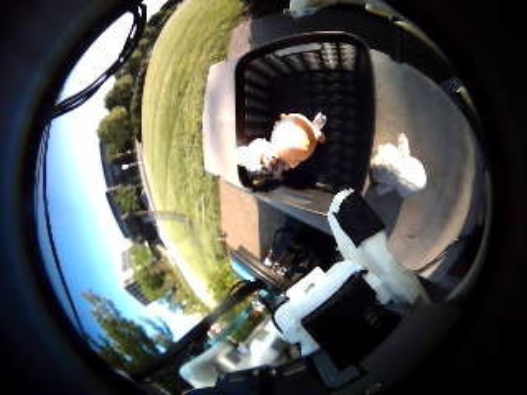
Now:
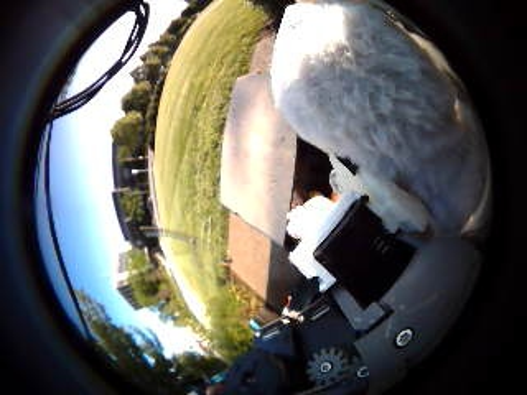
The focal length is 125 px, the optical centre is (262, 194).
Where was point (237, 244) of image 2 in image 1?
[230, 217]
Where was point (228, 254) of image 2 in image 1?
[222, 229]
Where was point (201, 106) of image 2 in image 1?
[185, 91]
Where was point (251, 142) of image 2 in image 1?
[222, 115]
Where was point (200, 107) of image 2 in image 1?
[183, 93]
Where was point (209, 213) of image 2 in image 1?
[201, 191]
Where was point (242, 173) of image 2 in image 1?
[219, 141]
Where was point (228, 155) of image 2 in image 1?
[207, 129]
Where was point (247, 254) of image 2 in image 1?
[239, 225]
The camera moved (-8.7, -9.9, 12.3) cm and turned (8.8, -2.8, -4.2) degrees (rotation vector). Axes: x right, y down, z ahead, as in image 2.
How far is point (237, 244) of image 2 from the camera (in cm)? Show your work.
In image 1: (230, 217)
Lens distortion: small
With the camera's turn undone = (230, 217) rotated by (-8.8, 2.8, 4.2) degrees = (233, 235)
Shift in y = 235 - 244 = -9 px, too small to triangulate
Depth ≈ 154.3 cm
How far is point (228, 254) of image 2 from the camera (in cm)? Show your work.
In image 1: (222, 229)
Lens distortion: small
With the camera's turn undone = (222, 229) rotated by (-8.8, 2.8, 4.2) degrees = (223, 247)
Shift in y = 247 - 254 = -7 px, too small to triangulate
Depth ≈ 179.7 cm
